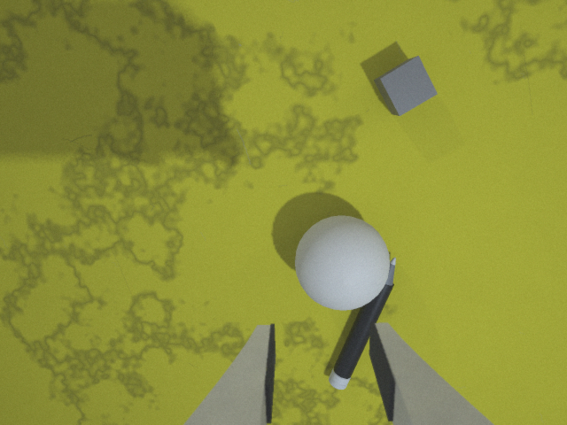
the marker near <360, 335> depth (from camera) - 33 centimetres.
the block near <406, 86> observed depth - 27 centimetres.
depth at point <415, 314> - 34 centimetres.
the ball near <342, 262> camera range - 27 centimetres.
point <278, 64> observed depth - 30 centimetres.
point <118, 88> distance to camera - 31 centimetres.
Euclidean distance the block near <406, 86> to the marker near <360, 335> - 19 centimetres.
